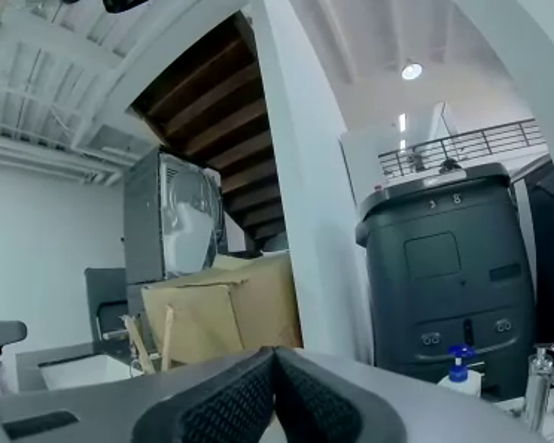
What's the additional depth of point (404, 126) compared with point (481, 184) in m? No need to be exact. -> 3.6 m
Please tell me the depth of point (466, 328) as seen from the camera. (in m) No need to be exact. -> 0.5 m
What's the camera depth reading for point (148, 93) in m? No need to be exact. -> 1.9 m
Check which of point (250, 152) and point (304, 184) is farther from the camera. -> Point (250, 152)
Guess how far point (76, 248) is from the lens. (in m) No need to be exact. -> 2.1 m
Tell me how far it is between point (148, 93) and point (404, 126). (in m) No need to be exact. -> 4.5 m
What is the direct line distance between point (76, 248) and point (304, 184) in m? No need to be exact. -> 2.8 m
